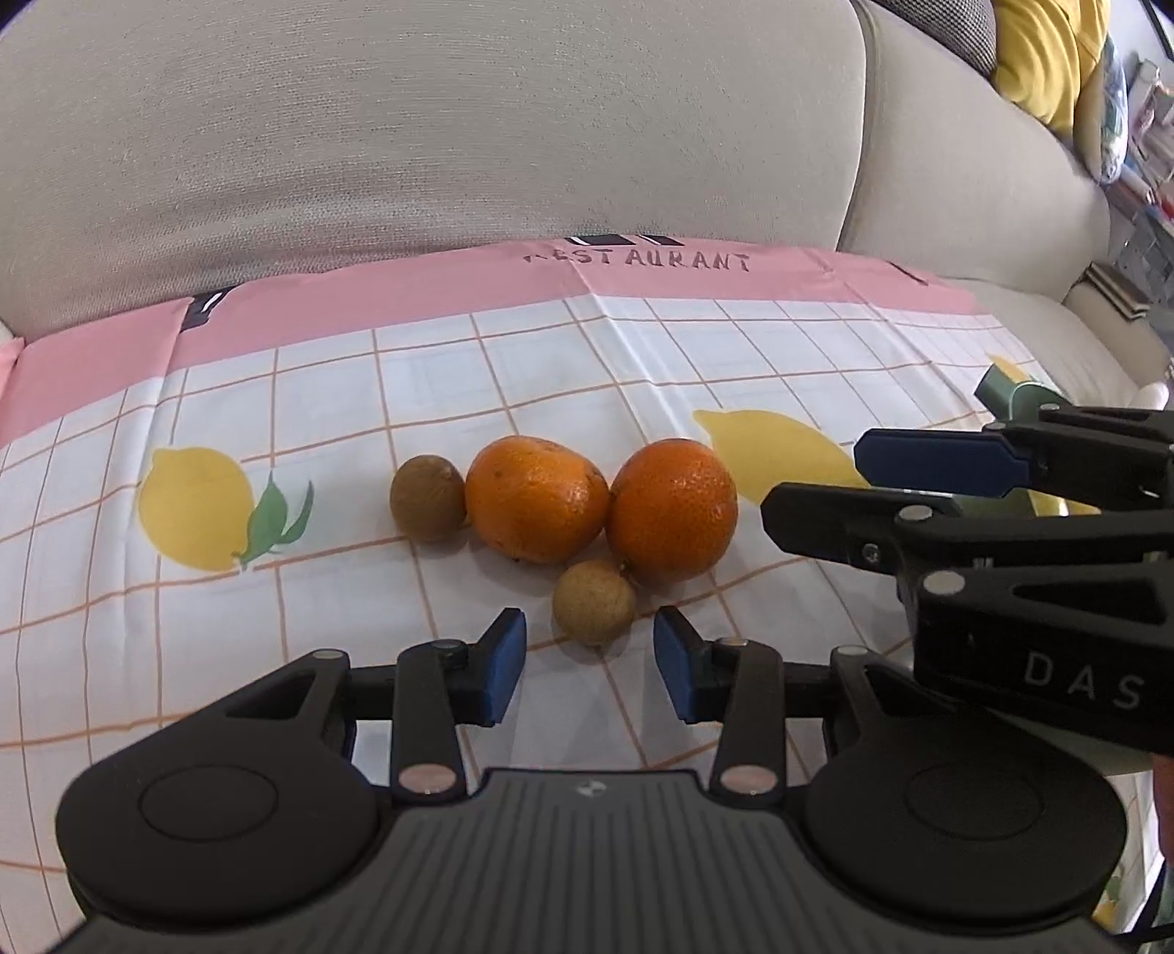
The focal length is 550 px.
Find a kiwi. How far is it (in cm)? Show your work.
Location: (425, 485)
Opposite edges: (424, 455), (429, 542)
Size in the image = √((429 - 424)² + (542 - 455)²) = 87 px
Actual size ≈ 2.9 cm
Depth = focal length × actual size / size in the image = 550 × 2.9 / 87 = 18.3 cm
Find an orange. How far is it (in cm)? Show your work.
Location: (536, 498)
Opposite edges: (467, 473), (602, 527)
Size in the image = √((602 - 467)² + (527 - 473)²) = 145 px
Actual size ≈ 4.5 cm
Depth = focal length × actual size / size in the image = 550 × 4.5 / 145 = 17.1 cm
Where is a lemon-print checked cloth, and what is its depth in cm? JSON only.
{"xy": [197, 459], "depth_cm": 18.5}
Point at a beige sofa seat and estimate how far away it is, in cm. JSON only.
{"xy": [963, 187], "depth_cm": 47.5}
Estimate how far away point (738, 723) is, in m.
0.07
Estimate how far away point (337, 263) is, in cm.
31.4
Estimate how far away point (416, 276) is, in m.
0.29
